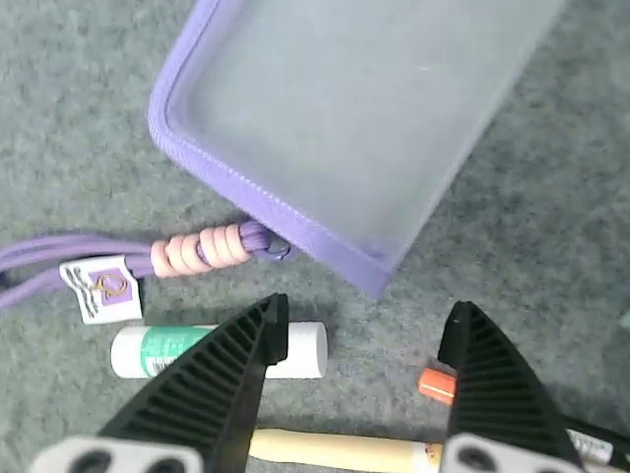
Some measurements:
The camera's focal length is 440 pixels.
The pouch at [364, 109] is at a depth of 181 millimeters.
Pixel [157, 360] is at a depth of 183 millimeters.
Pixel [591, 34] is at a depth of 165 millimeters.
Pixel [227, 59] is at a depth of 197 millimeters.
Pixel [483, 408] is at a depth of 87 millimeters.
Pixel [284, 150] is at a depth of 186 millimeters.
